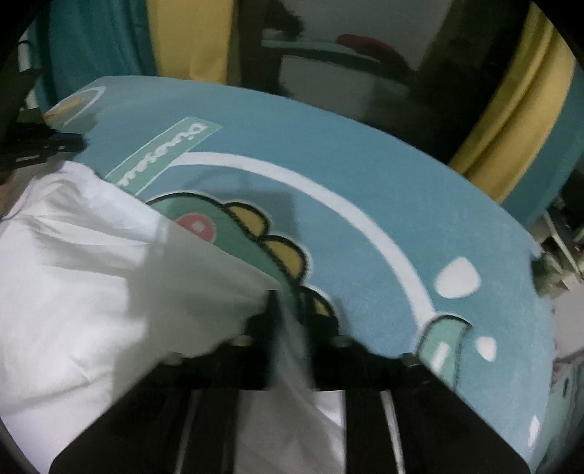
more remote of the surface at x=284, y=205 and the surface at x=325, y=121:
The surface at x=325, y=121
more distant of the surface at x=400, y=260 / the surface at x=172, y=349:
The surface at x=400, y=260
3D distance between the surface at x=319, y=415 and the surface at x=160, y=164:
22.3 cm
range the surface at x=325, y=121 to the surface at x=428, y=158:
14.6 cm
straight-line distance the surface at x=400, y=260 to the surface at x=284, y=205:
9.4 cm
